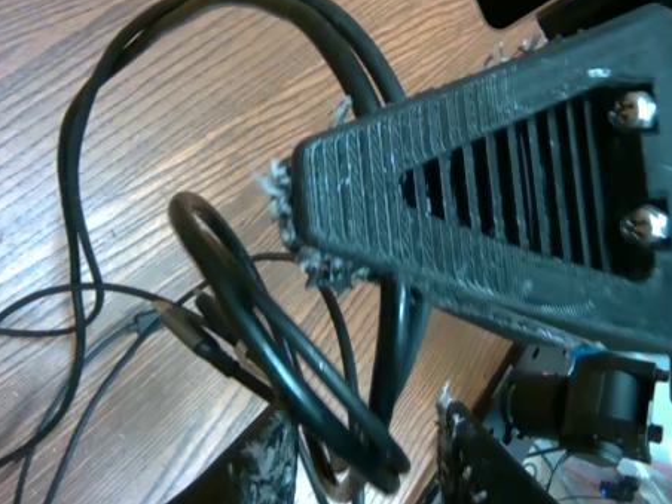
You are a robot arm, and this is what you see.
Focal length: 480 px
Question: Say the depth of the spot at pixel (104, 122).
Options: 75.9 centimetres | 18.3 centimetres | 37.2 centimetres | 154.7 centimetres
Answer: 37.2 centimetres

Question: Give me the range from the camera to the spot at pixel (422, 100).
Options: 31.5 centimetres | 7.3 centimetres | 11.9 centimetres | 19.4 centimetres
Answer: 7.3 centimetres

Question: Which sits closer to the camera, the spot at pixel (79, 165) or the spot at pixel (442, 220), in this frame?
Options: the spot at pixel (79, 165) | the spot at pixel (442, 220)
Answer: the spot at pixel (442, 220)

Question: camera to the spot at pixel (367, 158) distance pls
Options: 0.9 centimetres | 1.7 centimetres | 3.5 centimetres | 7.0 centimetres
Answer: 7.0 centimetres

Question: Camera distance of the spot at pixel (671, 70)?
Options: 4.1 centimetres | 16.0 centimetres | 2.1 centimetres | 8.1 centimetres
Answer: 8.1 centimetres

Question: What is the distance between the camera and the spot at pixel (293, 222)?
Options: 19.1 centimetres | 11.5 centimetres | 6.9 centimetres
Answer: 6.9 centimetres

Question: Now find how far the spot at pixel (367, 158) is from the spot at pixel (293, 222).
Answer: 1.4 centimetres

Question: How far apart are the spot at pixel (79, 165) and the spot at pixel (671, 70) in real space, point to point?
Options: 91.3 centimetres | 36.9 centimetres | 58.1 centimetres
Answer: 36.9 centimetres

